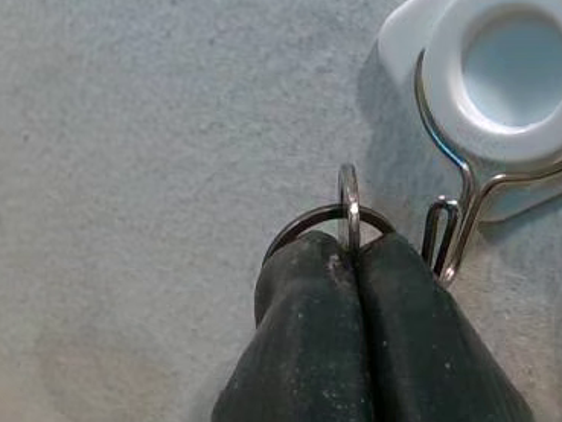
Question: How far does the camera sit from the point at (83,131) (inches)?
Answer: It's 7.4 in away.

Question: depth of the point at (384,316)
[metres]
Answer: About 0.077 m.

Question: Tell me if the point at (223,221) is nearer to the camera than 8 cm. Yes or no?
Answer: No.

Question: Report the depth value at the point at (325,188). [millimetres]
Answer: Looks like 134 mm.

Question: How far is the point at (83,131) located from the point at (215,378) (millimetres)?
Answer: 83 mm or so.

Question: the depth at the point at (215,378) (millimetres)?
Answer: The camera is 174 mm from the point at (215,378).

